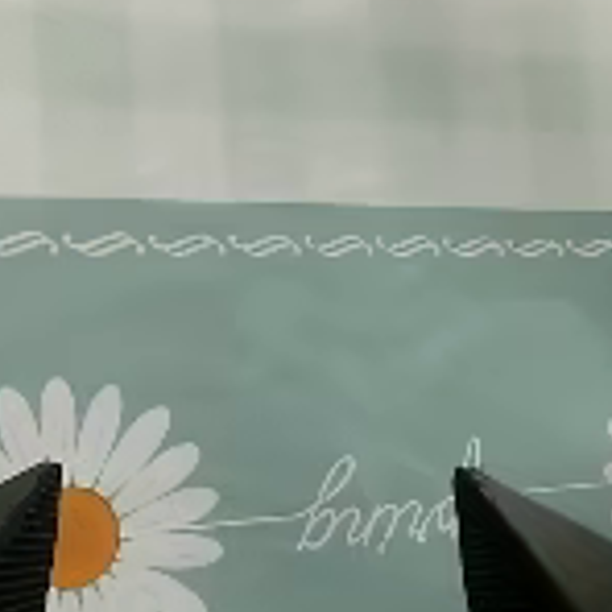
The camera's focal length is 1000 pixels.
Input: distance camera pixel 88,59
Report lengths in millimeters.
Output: 412 mm
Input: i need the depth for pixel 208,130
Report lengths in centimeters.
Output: 42.8 cm
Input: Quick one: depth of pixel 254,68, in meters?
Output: 0.443 m
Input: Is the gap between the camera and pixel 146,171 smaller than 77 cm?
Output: yep
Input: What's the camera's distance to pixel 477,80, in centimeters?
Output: 49.1 cm
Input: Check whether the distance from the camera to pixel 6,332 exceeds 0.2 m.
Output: yep
